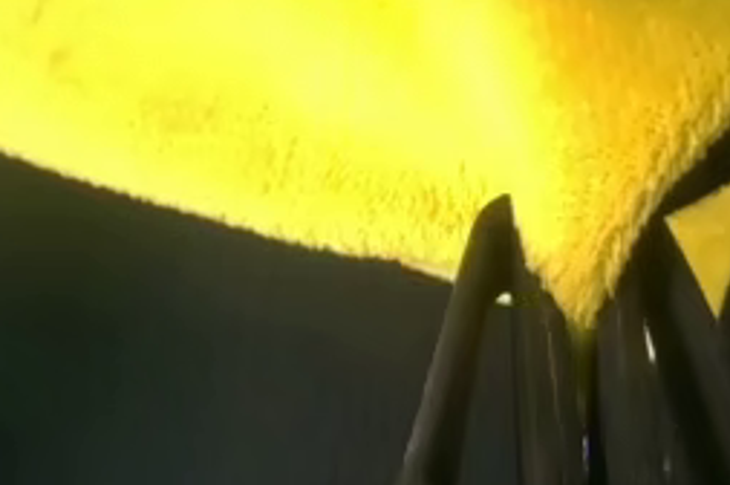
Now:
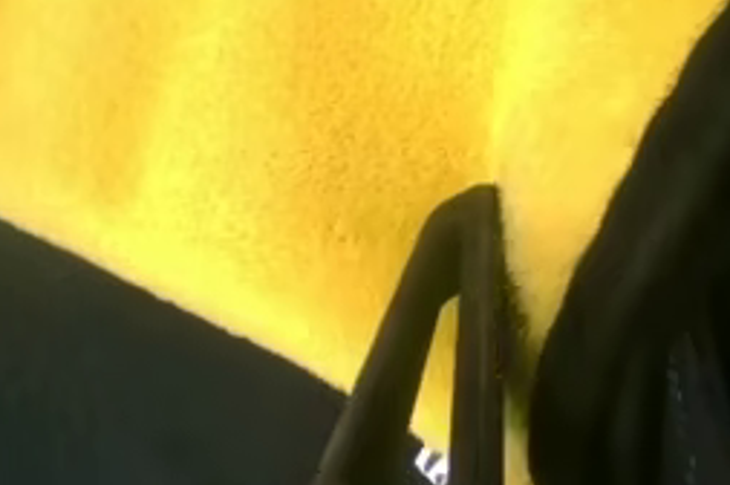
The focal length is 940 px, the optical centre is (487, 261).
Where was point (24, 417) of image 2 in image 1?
[173, 338]
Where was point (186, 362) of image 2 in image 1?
[319, 278]
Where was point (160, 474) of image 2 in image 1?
[294, 374]
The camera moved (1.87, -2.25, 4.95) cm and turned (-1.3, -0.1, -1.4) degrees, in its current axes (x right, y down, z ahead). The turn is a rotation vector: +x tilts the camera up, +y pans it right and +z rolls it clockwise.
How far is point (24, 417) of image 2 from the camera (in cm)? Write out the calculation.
Same point in image 1: (173, 338)
Lens distortion: small
With the camera's turn undone = (173, 338) rotated by (1.3, 0.1, 1.4) degrees = (174, 309)
Disparity in x = 174 − 24 = 150 px
Pixels from centre = 174 − 487 = -313 px
Depth = (focal length × move right − pixels from centre × move ahead) / disparity = (940 × 1.87 − (-313) × 4.95) / 150 = (1757.8 − (-1549.35)) / 150 = 3307.15 / 150 = 22.0 cm
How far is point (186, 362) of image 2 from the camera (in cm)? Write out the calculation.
Same point in image 1: (319, 278)
Lens distortion: small
With the camera's turn undone = (319, 278) rotated by (1.3, 0.1, 1.4) degrees = (321, 253)
Disparity in x = 321 − 186 = 135 px
Pixels from centre = 321 − 487 = -166 px
Depth = (focal length × move right − pixels from centre × move ahead) / disparity = (940 × 1.87 − (-166) × 4.95) / 135 = (1757.8 − (-821.7)) / 135 = 2579.5 / 135 = 19.1 cm
